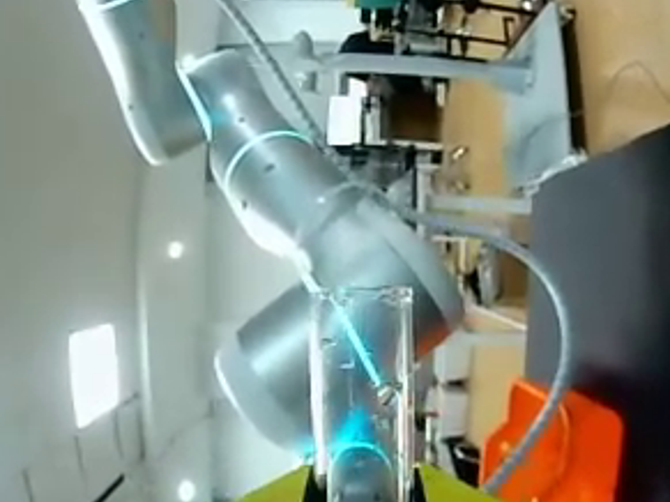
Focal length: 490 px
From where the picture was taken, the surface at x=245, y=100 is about 0.50 meters away.
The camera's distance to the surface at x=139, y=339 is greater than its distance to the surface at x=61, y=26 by 1.32 meters.
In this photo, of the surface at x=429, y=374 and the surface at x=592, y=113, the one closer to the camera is the surface at x=592, y=113.
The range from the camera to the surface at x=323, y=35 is 5.34 meters.
